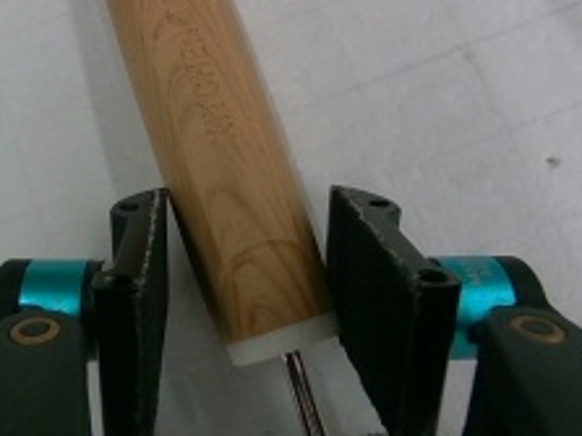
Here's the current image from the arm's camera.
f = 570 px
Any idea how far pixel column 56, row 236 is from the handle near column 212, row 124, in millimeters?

~42 millimeters

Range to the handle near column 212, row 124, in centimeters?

~9.6 centimeters

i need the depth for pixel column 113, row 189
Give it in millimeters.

~113 millimeters

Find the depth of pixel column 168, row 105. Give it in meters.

~0.098 meters

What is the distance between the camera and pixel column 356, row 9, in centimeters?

~12.3 centimeters

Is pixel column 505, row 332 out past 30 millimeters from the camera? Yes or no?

Yes

